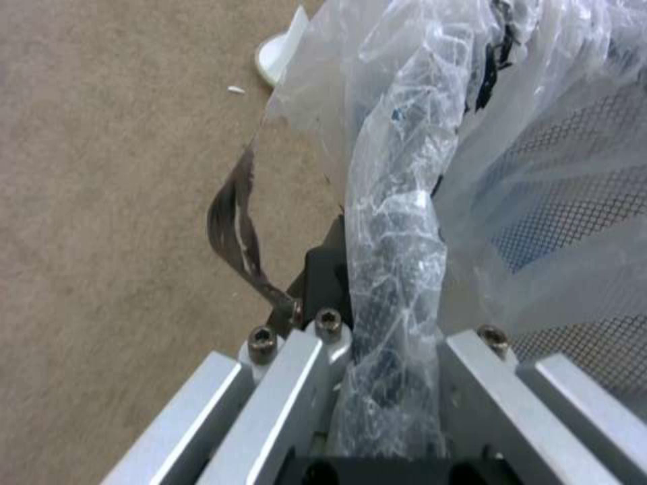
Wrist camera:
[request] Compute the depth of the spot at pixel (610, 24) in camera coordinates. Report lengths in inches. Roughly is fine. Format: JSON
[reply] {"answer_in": 5}
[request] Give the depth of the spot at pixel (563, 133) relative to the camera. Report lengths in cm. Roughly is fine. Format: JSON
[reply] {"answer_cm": 16}
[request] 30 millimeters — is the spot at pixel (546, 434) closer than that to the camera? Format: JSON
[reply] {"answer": false}
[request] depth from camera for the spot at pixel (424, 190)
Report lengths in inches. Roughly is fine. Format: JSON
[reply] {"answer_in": 4}
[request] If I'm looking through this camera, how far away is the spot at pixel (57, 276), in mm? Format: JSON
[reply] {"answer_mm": 370}
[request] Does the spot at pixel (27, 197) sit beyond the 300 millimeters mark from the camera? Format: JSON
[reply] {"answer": true}
